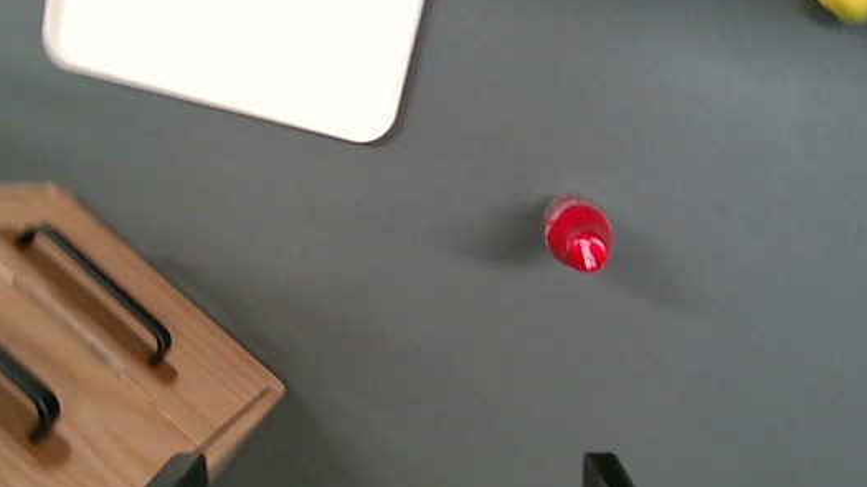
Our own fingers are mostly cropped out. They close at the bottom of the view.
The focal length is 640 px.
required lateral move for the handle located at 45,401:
left
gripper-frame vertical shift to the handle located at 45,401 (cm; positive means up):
-8.2
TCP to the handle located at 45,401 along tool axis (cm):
25.1
